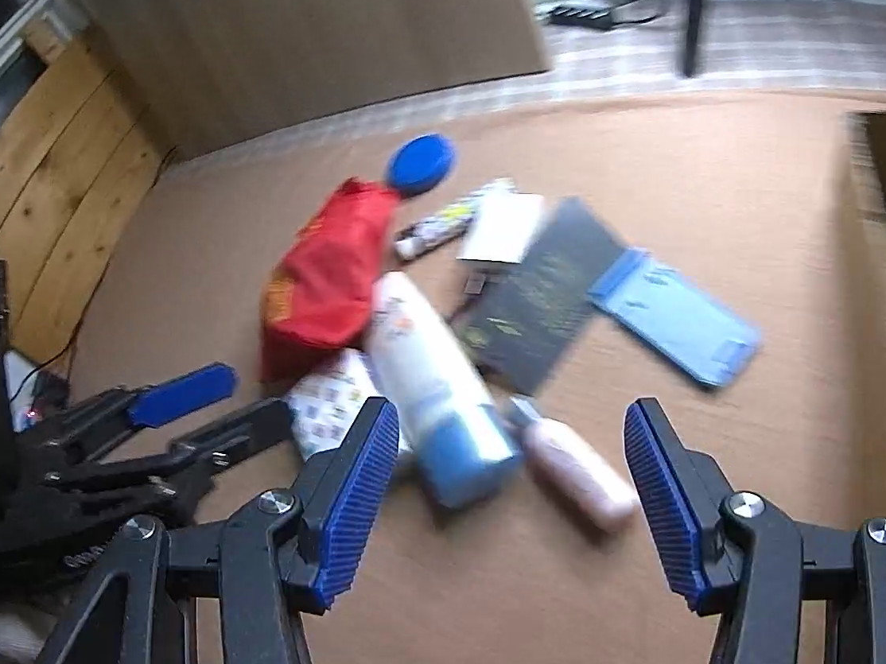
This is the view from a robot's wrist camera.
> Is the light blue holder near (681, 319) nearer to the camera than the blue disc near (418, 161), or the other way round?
light blue holder
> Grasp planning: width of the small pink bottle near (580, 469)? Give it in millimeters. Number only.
22
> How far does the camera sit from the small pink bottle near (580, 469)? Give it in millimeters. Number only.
189
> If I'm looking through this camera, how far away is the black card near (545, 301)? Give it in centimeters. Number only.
24.7
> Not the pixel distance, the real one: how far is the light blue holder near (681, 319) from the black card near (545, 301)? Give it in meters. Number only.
0.069
